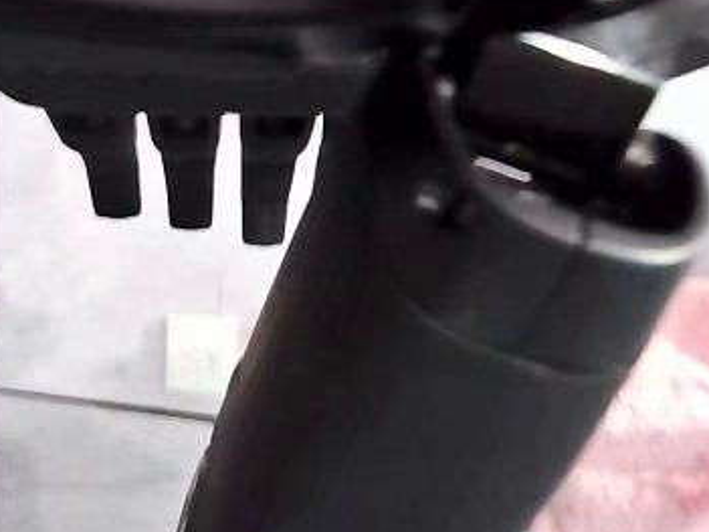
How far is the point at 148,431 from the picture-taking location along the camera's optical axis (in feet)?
2.38

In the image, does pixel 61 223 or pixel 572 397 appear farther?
pixel 61 223

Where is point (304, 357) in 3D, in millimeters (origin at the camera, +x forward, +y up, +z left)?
(67, -10, 6)

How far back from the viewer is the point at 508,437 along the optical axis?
64 millimetres

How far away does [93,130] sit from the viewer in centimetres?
11.7

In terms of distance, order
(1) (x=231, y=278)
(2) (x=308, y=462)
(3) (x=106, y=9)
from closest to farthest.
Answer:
(3) (x=106, y=9)
(2) (x=308, y=462)
(1) (x=231, y=278)

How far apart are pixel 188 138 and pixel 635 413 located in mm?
445

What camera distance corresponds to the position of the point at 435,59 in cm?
5.6

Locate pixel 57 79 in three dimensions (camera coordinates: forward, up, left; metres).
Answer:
(0.059, 0.020, 0.031)

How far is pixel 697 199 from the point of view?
5.8cm

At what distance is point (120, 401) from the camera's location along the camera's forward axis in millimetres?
736

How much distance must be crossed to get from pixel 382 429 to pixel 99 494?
80.8 centimetres

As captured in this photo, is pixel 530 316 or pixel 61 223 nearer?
pixel 530 316

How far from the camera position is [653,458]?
0.50 m

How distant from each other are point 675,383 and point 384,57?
482 millimetres

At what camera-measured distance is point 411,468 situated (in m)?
0.07

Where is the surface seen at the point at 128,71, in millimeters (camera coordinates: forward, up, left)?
(57, 19, 22)

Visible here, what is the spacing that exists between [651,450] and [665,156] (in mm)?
495

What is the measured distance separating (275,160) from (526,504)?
91mm

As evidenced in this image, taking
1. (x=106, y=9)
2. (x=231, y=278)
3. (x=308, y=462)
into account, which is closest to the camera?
(x=106, y=9)

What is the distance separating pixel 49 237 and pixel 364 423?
2.663 feet

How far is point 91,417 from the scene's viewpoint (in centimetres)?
74.8

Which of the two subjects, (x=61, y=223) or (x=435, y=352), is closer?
(x=435, y=352)
